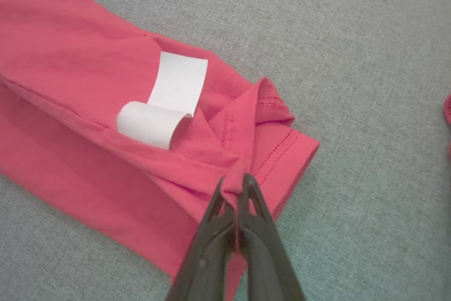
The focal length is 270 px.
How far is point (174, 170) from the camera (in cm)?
11.8
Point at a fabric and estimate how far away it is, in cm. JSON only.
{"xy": [244, 134], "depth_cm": 13.5}
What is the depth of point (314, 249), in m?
0.150
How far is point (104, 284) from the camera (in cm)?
14.9
